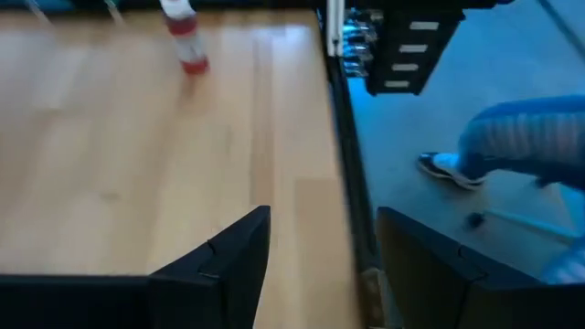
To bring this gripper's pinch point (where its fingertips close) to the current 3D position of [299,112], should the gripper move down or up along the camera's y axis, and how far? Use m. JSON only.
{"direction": "up", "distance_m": 0.087}

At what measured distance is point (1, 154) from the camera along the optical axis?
325mm

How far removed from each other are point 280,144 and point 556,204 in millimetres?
1430

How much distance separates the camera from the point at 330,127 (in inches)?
14.11

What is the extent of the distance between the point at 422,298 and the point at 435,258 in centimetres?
1.3

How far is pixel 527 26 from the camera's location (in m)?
1.834

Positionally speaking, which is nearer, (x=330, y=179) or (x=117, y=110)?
(x=330, y=179)

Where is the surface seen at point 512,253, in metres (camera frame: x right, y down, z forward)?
(0.833, 0.330, 1.123)

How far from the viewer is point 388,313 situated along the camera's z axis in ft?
0.689

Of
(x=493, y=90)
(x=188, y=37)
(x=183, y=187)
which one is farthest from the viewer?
(x=493, y=90)

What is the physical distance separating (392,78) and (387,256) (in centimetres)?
55.2

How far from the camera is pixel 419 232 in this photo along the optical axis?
3.23 inches

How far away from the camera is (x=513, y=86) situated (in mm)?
1568

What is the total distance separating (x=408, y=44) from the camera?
20.38 inches

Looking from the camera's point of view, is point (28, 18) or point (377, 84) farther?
point (377, 84)

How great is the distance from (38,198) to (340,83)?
0.367 meters

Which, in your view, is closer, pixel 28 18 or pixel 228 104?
pixel 228 104

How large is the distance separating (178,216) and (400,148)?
1.223 m

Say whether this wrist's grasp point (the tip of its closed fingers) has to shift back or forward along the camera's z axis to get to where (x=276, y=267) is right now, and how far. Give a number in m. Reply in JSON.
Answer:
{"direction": "forward", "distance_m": 0.166}

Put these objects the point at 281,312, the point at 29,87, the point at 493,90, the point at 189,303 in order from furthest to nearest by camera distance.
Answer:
1. the point at 493,90
2. the point at 29,87
3. the point at 281,312
4. the point at 189,303

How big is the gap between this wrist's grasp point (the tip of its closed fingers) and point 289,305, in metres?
0.183

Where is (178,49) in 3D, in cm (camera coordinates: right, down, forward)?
(-14.3, -14.5, 36.1)

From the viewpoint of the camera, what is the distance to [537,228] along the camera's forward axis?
1173 mm

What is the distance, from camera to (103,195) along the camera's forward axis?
0.999 feet

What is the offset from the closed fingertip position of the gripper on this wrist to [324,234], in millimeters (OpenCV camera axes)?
(19, 47, 184)

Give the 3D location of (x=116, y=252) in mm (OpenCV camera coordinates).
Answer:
(-169, 80, 277)

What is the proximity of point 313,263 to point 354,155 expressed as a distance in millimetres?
129
